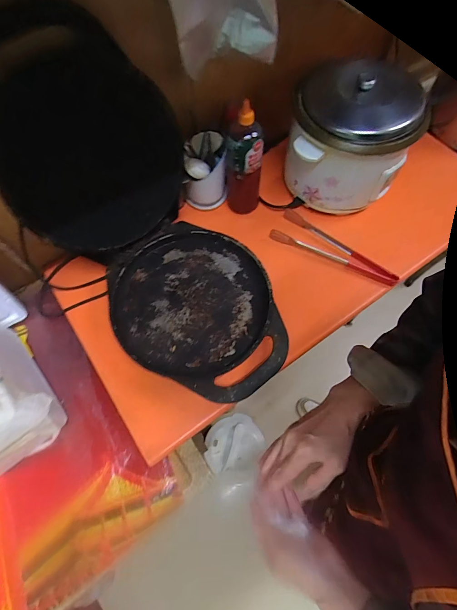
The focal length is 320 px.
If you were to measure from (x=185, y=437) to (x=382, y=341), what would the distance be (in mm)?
446

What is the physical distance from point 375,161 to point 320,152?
0.119 metres

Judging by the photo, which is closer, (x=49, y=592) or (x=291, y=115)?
(x=49, y=592)

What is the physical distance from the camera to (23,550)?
2.069ft

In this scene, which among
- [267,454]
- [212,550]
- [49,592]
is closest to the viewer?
[267,454]

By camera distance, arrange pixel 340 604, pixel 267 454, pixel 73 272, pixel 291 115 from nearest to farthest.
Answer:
pixel 340 604 < pixel 267 454 < pixel 73 272 < pixel 291 115

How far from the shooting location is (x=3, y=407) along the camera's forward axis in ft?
1.770

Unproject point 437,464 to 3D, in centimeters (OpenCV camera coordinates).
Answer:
(17.3, 13.2, 26.8)

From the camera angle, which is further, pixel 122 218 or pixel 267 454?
pixel 122 218

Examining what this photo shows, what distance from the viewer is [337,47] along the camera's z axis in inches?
31.19

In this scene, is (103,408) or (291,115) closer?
(103,408)

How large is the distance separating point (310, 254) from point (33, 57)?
2.147 ft

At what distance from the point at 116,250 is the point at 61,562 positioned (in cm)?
64.1

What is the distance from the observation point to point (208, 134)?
0.715 metres

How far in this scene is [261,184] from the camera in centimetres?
89.0

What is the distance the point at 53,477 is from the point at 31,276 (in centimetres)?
48.2

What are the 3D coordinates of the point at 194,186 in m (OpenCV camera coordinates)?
(-0.087, -0.302, 0.826)

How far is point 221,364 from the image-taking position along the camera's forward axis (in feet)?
2.248

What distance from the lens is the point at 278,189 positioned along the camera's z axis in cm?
88.8

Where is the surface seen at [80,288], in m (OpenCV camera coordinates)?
(-0.369, -0.041, 0.809)

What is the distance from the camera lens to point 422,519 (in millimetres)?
285

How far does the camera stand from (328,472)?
41.2 centimetres

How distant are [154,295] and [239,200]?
366mm
